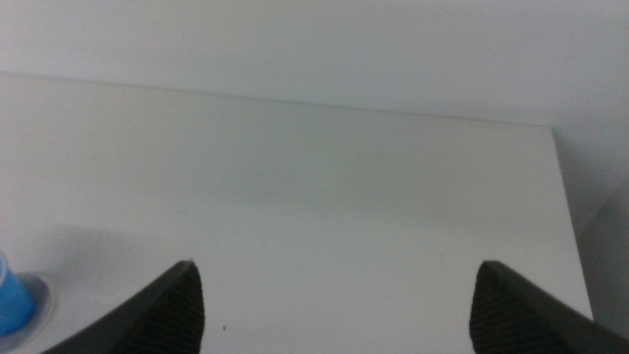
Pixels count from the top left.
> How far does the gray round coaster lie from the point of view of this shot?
0.470 m
